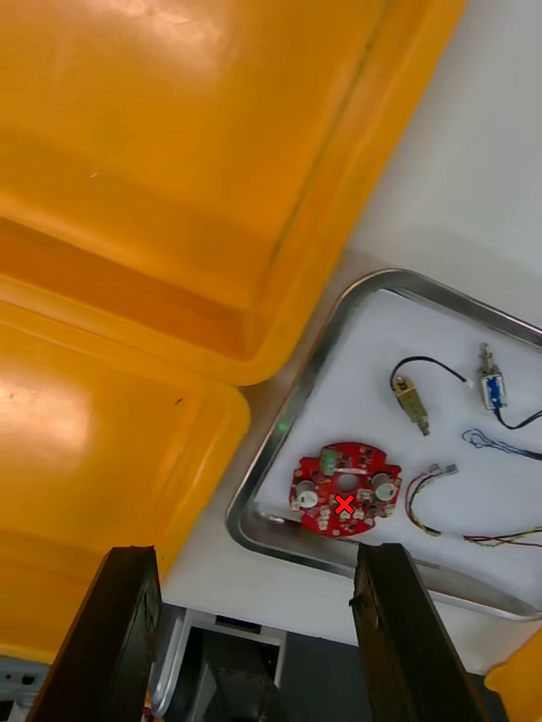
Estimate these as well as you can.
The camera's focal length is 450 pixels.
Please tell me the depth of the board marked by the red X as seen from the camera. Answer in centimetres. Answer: around 37.2 cm
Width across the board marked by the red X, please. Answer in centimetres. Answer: around 8.6 cm
